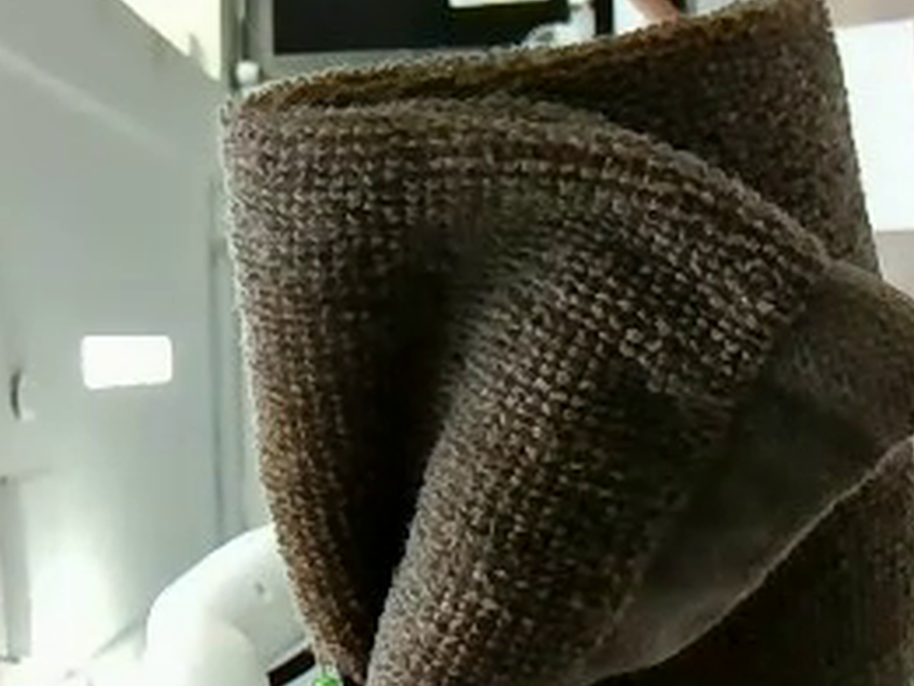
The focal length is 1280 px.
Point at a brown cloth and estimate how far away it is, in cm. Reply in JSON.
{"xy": [586, 355], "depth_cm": 11.2}
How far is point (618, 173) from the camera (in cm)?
11.0
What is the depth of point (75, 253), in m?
4.346
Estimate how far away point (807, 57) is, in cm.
12.5
